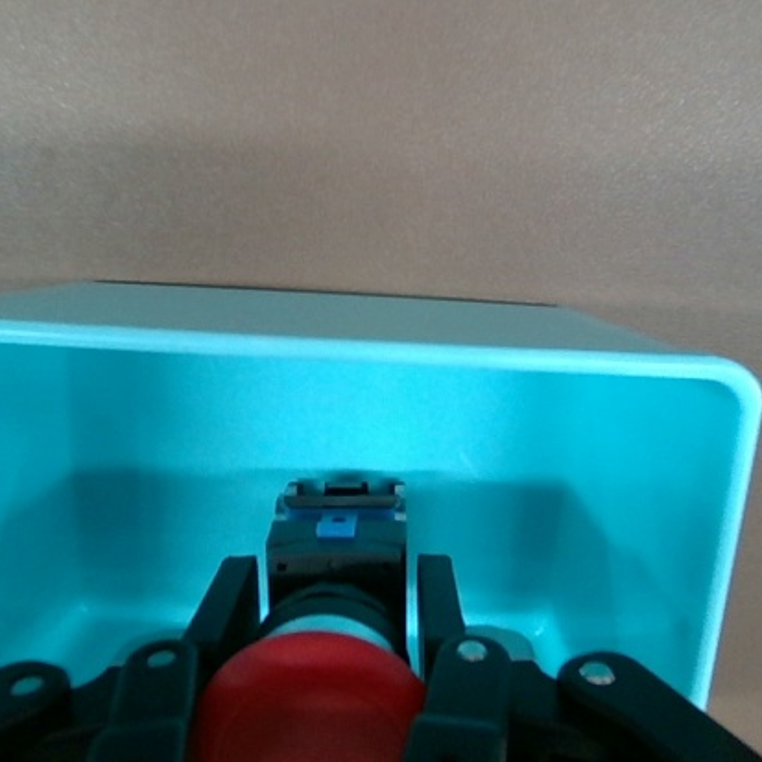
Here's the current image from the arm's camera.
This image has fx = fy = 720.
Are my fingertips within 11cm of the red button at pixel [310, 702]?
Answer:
yes
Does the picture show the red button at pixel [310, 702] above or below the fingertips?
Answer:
below
